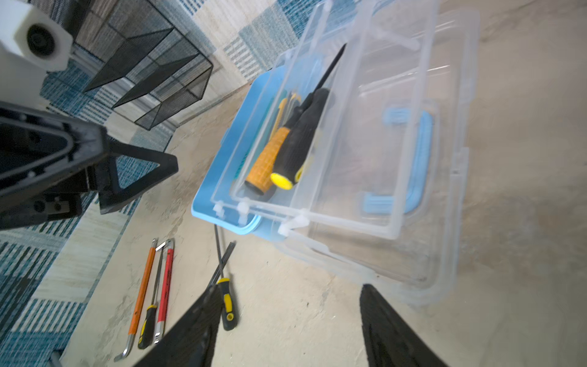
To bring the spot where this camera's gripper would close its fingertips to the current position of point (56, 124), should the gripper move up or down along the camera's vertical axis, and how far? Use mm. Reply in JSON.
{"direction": "up", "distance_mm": 77}

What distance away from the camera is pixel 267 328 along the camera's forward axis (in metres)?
0.239

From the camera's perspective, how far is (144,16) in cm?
53.2

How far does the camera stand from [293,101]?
9.89 inches

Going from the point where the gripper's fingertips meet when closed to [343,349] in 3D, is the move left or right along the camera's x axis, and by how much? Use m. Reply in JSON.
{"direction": "right", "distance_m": 0.050}

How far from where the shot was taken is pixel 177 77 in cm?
66.9

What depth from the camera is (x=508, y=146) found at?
18.5cm

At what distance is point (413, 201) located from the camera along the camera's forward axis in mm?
206

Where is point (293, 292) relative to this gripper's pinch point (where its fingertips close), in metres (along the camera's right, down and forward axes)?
(0.004, 0.070, 0.147)

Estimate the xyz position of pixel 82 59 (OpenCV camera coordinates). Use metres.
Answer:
(-0.650, -0.357, 0.646)

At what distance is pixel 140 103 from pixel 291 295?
876mm

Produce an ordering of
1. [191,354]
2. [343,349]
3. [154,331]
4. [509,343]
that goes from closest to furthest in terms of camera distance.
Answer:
1. [191,354]
2. [509,343]
3. [343,349]
4. [154,331]

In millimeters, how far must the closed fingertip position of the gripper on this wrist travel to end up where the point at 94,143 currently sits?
121

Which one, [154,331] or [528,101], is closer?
[528,101]

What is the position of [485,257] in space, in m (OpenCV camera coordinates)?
(0.153, 0.056, 0.162)

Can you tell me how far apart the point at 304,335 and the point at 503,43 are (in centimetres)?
36.6

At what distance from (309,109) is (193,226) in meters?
0.369

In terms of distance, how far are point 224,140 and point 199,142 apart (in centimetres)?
31.2

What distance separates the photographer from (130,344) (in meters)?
0.366

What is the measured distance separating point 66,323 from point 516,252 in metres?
0.963

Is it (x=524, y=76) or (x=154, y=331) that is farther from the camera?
(x=154, y=331)

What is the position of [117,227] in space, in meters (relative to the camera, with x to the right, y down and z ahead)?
(-0.583, 0.147, 0.696)

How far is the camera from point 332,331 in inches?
7.86

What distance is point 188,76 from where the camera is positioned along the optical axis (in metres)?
0.655

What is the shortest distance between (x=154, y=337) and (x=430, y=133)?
493mm

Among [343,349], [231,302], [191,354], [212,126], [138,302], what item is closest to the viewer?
[191,354]
